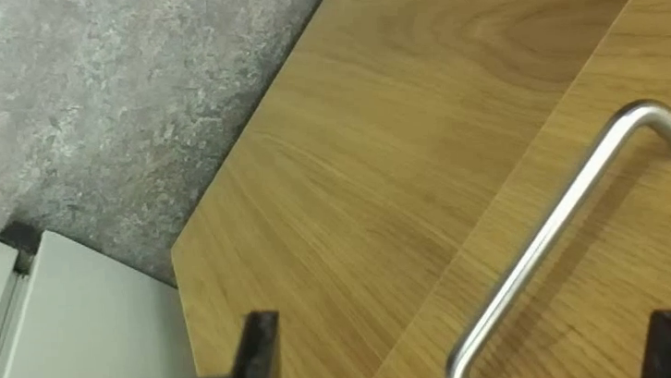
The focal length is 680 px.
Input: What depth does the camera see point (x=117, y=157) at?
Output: Approx. 36.5 in.
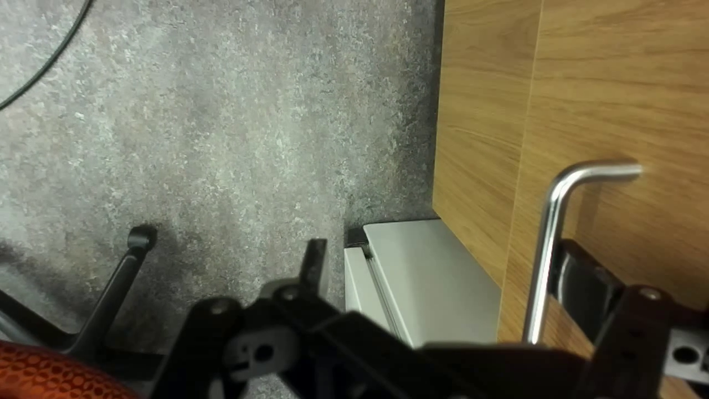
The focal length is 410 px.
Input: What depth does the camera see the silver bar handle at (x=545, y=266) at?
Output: Approx. 6.2 in.
